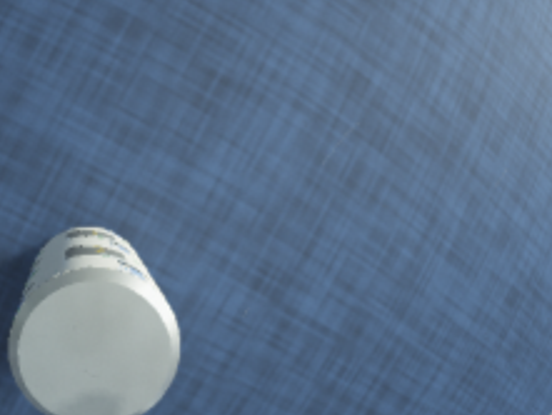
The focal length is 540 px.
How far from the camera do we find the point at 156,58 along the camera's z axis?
30.0 cm

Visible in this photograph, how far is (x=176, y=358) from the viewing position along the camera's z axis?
0.646 feet

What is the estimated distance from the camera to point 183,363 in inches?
12.71

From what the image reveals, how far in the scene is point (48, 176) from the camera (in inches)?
11.14

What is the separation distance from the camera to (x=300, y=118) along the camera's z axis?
0.34 m

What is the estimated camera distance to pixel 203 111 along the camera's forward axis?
31.3 centimetres

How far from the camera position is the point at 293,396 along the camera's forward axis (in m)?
0.35

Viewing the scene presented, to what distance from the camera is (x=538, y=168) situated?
41.7 centimetres

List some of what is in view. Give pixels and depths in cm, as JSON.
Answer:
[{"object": "can", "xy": [93, 333], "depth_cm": 18.2}]
